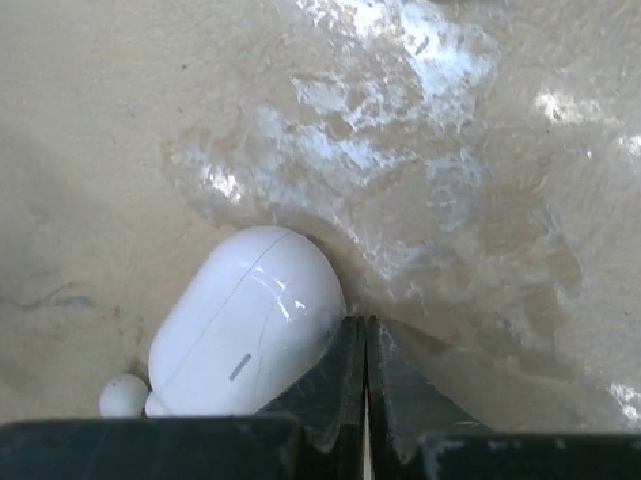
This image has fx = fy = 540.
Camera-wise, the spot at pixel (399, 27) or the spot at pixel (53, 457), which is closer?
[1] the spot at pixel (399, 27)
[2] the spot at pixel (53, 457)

2

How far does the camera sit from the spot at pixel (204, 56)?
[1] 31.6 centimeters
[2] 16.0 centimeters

2

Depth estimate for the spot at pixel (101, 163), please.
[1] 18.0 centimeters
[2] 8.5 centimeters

1

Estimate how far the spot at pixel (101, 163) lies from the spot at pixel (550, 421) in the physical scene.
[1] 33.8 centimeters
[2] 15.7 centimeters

2

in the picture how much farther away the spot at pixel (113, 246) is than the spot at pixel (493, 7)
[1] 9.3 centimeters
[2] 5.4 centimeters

2

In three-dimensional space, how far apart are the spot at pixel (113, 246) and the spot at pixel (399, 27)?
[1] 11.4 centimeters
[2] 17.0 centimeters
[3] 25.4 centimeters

1

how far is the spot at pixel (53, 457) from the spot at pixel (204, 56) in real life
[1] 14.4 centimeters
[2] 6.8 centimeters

1

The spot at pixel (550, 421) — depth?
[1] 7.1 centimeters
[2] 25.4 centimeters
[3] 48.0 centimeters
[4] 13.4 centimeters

4

